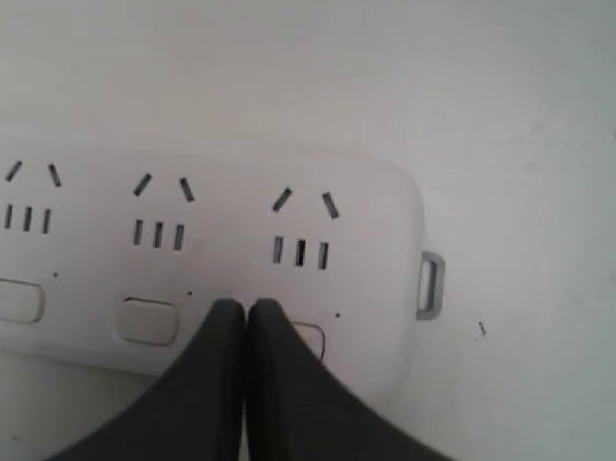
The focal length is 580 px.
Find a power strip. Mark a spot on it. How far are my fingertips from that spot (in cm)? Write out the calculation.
Where the fingertips would meet: pixel (245, 373), depth ≈ 12.0 cm
Power strip: pixel (65, 248), depth ≈ 16.2 cm
Ahead = object depth - fingertip depth = 16.2 - 12.0 = 4.2 cm
Right of the fingertips ≈ -5.0 cm
Down from the fingertips ≈ -2.3 cm
Total distance = sqrt(ahead^2 + right^2 + down^2) = sqrt(4.2^2 + (-5.0)^2 + (-2.3)^2) = 6.9 cm
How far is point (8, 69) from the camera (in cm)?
19.1
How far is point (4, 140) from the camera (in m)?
0.168
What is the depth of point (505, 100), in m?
0.166
